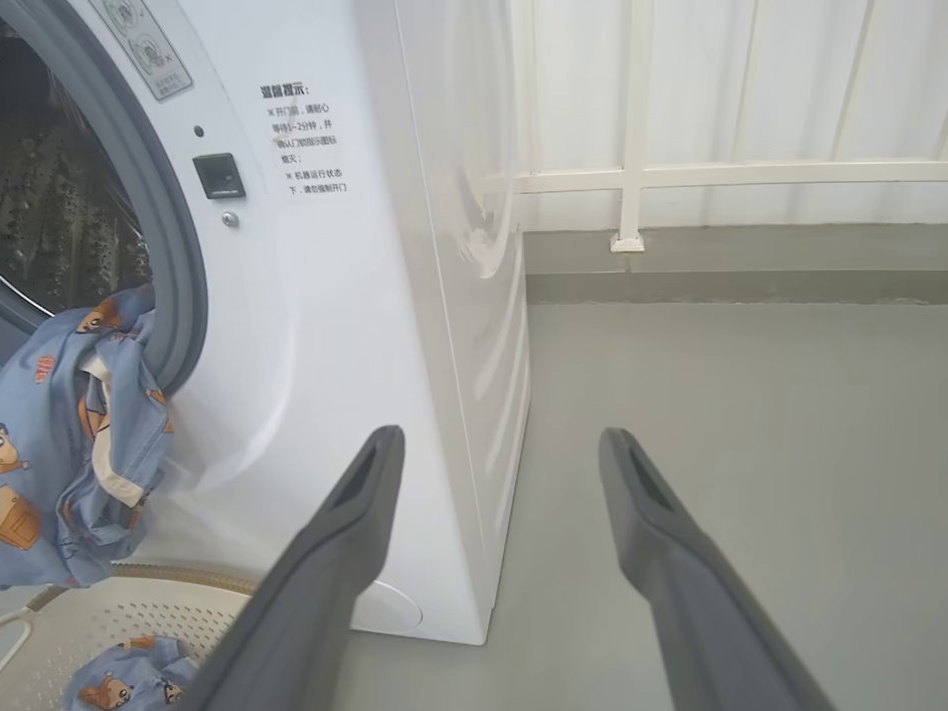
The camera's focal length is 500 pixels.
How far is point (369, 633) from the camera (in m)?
0.514
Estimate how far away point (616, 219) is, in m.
1.093
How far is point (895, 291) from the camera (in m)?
0.884
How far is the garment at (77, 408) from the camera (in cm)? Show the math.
Actual size ≈ 20.8 cm
Edge pixels: (42, 583), (98, 305)
Size in pixels = √((98 − 42)² + (583 − 305)²) = 284 px
Depth = focal length × actual size / size in pixels = 500 × 20.8 / 284 = 36.6 cm
